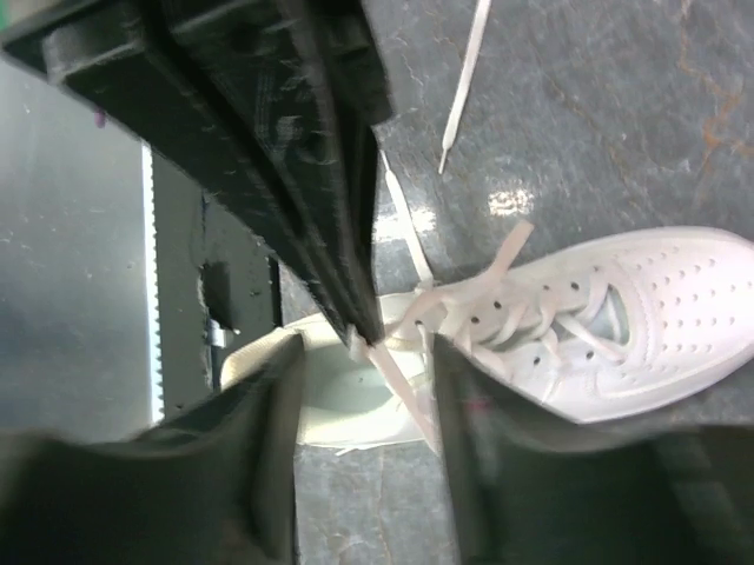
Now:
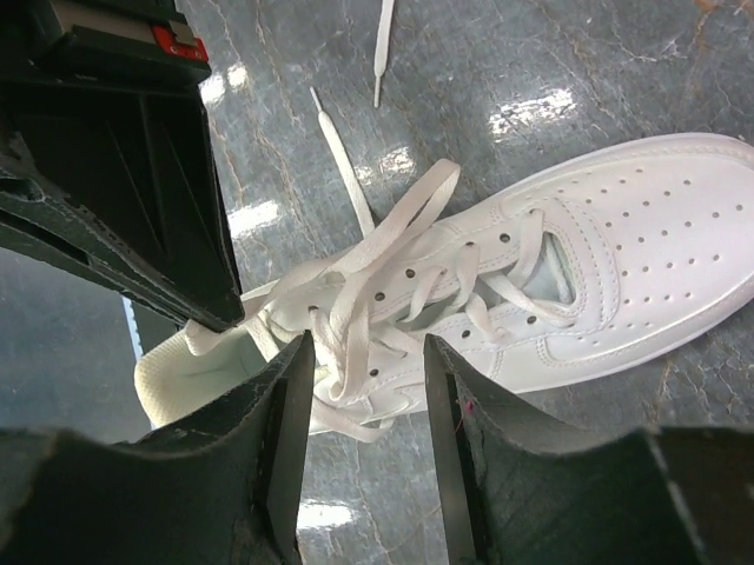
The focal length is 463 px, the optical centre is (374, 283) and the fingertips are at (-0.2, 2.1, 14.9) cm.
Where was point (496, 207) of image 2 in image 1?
[562, 263]
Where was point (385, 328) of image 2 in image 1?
[477, 347]
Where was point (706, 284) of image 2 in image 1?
[724, 340]
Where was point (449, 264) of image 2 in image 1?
[531, 301]
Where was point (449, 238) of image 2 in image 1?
[527, 281]
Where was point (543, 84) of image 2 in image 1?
[585, 177]
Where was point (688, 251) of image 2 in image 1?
[712, 312]
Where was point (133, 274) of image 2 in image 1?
[338, 262]
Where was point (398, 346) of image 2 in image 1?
[486, 363]
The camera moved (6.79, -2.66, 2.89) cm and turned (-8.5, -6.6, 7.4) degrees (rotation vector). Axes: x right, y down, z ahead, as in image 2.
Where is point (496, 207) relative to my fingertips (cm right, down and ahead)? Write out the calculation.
In image 1: (562, 263)
Lens distortion: small
With the camera's turn undone = (562, 263) rotated by (8.5, 6.6, -7.4) degrees = (623, 160)
Parallax in x = 623 − 496 = 127 px
Pixels from centre = 623 − 374 = 249 px
Depth = (focal length × move right − pixels from centre × move ahead) ÷ parallax = (463 × 6.79 − 249 × 2.89) ÷ 127 = (3143.77 − 719.61) ÷ 127 = 2424.16 ÷ 127 = 19.1 cm
Right of the camera = (x − centre x) × depth ÷ focal length = (496 − 374) × 19.1 ÷ 463 = 5.0 cm
Down from the camera = (y − centre y) × depth ÷ focal length = (207 − 283) × 19.1 ÷ 463 = -3.1 cm
Offset = (right, down, depth) − fingertips = (5.0, -3.1, 19.1) − (-0.2, 2.1, 14.9) = (5.2, -5.2, 4.2) cm
Between the fingers? no
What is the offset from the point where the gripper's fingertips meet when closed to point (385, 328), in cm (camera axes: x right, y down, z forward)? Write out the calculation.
In image 1: (477, 347)
Lens distortion: small
With the camera's turn undone = (477, 347) rotated by (8.5, 6.6, -7.4) degrees = (537, 261)
Parallax in x = 537 − 385 = 152 px
Pixels from centre = 537 − 374 = 163 px
Depth = (focal length × move right − pixels from centre × move ahead) ÷ parallax = (463 × 6.79 − 163 × 2.89) ÷ 152 = (3143.77 − 471.07) ÷ 152 = 2672.7 ÷ 152 = 17.6 cm
Right of the camera = (x − centre x) × depth ÷ focal length = (385 − 374) × 17.6 ÷ 463 = 0.4 cm
Down from the camera = (y − centre y) × depth ÷ focal length = (328 − 283) × 17.6 ÷ 463 = 1.7 cm
Offset = (right, down, depth) − fingertips = (0.4, 1.7, 17.6) − (-0.2, 2.1, 14.9) = (0.6, -0.4, 2.7) cm
Between the fingers? no
